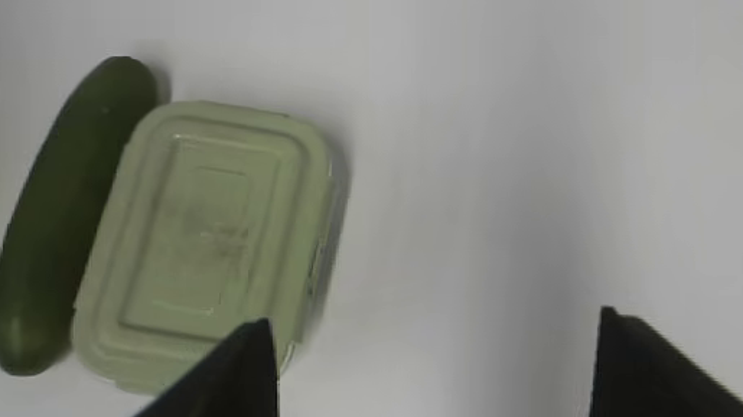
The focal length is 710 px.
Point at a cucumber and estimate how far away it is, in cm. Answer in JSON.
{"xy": [59, 209], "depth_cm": 35.8}
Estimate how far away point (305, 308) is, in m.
0.35
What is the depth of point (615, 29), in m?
0.45
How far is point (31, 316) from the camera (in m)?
0.35
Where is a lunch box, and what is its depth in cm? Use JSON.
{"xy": [204, 248], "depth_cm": 34.0}
